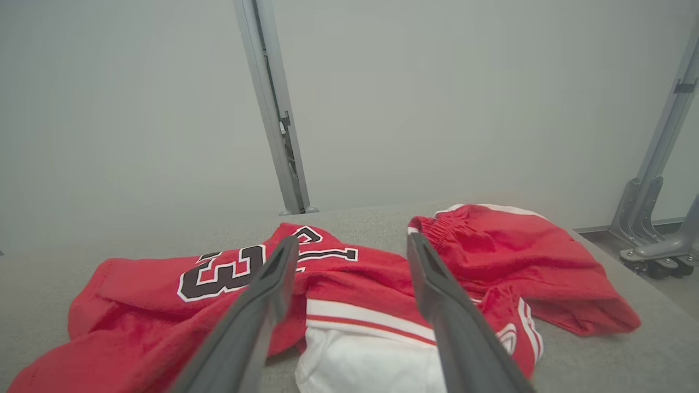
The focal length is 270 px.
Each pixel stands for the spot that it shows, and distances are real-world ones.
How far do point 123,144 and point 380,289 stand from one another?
0.775 m

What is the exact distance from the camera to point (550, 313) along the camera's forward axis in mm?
220

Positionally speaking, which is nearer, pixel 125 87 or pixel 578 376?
pixel 578 376

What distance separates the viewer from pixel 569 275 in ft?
0.721

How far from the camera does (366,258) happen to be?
0.216 m

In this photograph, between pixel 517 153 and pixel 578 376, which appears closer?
pixel 578 376

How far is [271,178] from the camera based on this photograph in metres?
0.706

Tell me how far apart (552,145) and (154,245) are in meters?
0.884

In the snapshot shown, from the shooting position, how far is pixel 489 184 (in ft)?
2.366

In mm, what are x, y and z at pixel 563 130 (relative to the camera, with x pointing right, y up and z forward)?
(535, 216, 652)

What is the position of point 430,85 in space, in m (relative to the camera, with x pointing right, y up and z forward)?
(0.189, 0.300, 0.610)

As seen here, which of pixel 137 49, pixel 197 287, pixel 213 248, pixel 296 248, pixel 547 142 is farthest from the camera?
pixel 547 142

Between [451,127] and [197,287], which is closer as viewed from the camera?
[197,287]

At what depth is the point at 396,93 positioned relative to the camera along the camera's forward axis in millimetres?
618

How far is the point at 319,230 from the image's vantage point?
259 mm

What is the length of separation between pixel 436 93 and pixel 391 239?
17.26 inches

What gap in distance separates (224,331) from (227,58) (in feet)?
2.211

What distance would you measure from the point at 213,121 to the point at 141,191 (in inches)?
11.42

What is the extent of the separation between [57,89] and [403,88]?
79.6cm

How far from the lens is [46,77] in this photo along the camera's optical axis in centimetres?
57.7

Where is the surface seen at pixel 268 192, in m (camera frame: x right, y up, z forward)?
(-0.211, 0.067, 0.726)

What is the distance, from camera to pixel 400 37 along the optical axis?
0.566 meters

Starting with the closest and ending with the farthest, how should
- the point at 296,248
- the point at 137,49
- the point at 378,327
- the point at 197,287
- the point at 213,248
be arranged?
the point at 296,248, the point at 378,327, the point at 197,287, the point at 213,248, the point at 137,49
